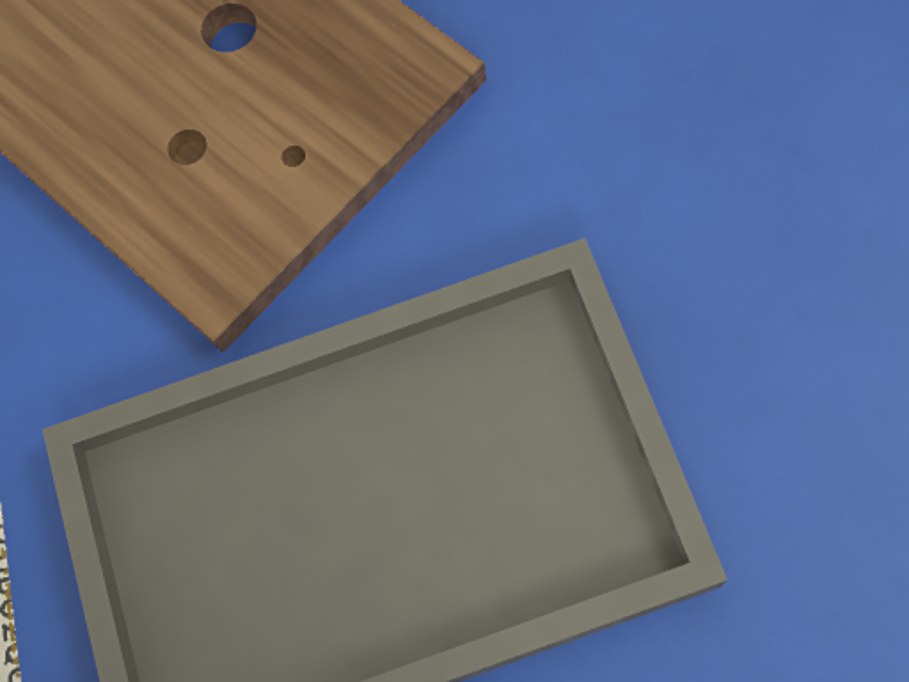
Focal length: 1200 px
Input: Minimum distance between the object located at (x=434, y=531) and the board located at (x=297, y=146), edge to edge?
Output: 10 mm
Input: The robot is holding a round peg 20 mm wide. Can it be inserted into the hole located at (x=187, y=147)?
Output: no
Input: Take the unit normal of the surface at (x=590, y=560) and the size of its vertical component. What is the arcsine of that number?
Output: 90 degrees
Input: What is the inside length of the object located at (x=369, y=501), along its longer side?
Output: 146 mm
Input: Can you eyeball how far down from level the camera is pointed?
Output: 71 degrees
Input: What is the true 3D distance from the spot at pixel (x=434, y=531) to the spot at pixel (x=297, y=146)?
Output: 124 mm
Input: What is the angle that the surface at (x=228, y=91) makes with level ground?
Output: 0 degrees
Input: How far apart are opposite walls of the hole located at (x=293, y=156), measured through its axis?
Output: 7 mm
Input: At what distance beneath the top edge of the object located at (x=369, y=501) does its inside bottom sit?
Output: 9 mm
